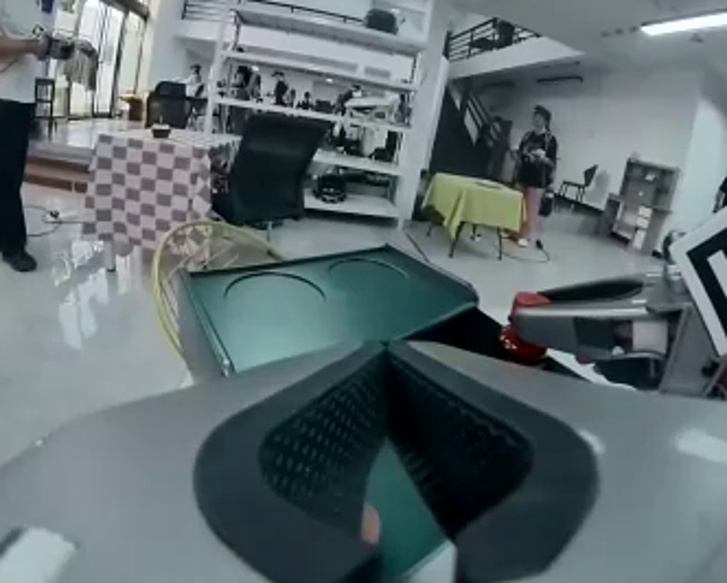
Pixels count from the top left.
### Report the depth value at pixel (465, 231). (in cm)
372.2

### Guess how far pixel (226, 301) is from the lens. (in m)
0.265

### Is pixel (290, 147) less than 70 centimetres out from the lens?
no

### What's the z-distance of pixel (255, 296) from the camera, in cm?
27.8

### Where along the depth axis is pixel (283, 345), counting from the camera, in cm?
23.6

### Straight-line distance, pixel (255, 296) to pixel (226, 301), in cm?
2.4

